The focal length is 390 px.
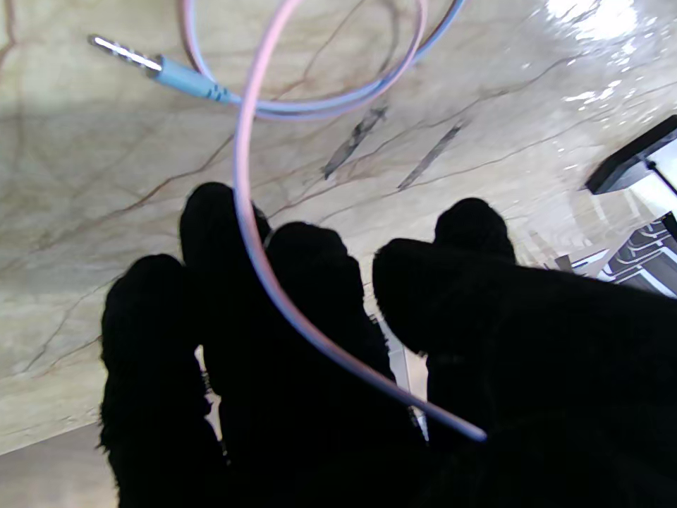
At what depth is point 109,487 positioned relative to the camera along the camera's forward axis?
380 mm

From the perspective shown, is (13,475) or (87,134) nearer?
(87,134)

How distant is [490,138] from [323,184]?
0.312 ft

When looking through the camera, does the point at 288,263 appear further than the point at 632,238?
No

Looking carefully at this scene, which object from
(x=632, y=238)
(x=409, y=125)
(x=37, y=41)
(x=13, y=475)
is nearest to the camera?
(x=37, y=41)

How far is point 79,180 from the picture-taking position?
0.126 m

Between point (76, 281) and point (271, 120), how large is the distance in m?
0.112

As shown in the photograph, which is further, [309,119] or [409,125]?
[409,125]

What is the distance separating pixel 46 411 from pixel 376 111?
32.5cm

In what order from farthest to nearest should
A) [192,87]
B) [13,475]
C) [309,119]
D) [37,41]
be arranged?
[13,475] > [309,119] > [192,87] > [37,41]

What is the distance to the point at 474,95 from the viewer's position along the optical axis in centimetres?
16.4

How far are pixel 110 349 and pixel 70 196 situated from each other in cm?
6.5

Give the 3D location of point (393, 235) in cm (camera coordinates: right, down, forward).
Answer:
(3.8, -1.3, 26.3)

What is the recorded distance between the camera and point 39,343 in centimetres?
20.5

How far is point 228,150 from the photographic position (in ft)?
0.452

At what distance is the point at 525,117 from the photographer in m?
0.196

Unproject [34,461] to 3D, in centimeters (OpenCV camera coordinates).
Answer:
(-28.1, 19.2, 37.0)

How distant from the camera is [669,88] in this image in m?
0.231

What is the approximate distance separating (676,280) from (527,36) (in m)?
1.080

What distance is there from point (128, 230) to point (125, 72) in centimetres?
7.1

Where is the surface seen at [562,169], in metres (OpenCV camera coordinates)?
(0.171, -0.064, 0.282)

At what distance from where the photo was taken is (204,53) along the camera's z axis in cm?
10.5

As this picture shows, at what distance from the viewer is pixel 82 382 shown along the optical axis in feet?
0.907
